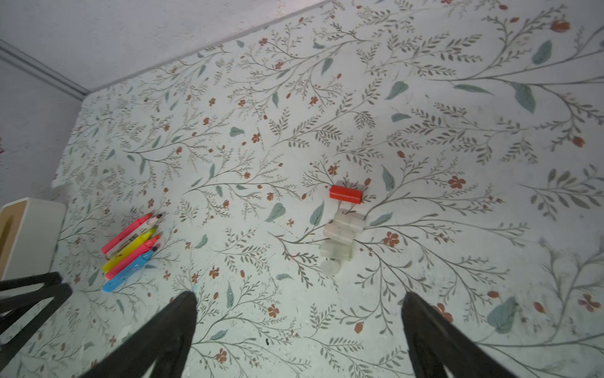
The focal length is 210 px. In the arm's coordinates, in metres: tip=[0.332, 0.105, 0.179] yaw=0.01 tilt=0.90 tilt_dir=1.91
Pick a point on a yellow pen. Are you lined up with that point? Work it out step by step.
Yellow pen: pixel (143, 238)
Spot straight below the gripper: (353, 282)
Error right in the picture: about -0.345 m
Error up in the picture: about 0.063 m
Picture right, in the arm's axes = (cos(yaw), sin(yaw)) = (cos(0.01), sin(0.01)) = (1.000, 0.010)
Picture up, in the arm's axes = (-sin(yaw), cos(yaw)) = (-0.010, 1.000)
Move = error right * picture right + error up * picture up = -0.345 * (1.000, 0.010) + 0.063 * (-0.010, 1.000) = (-0.346, 0.060) m
New position = tip + move = (0.332, 0.105) + (-0.346, 0.060) = (-0.014, 0.165) m
Length of the move = sqrt((-0.346)^2 + 0.060^2) = 0.351 m
Lined up (within 0.02 m)? 0.351 >= 0.02, so no
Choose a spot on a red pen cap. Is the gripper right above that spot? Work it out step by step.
Red pen cap: pixel (340, 193)
Spot straight below the gripper: (353, 282)
Error right in the picture: about -0.003 m
Error up in the picture: about 0.094 m
Picture right, in the arm's axes = (cos(yaw), sin(yaw)) = (cos(0.01), sin(0.01)) = (1.000, 0.010)
Picture up, in the arm's axes = (-sin(yaw), cos(yaw)) = (-0.010, 1.000)
Move = error right * picture right + error up * picture up = -0.003 * (1.000, 0.010) + 0.094 * (-0.010, 1.000) = (-0.004, 0.094) m
New position = tip + move = (0.332, 0.105) + (-0.004, 0.094) = (0.328, 0.199) m
Length of the move = sqrt((-0.004)^2 + 0.094^2) = 0.094 m
Lined up (within 0.02 m)? 0.094 >= 0.02, so no
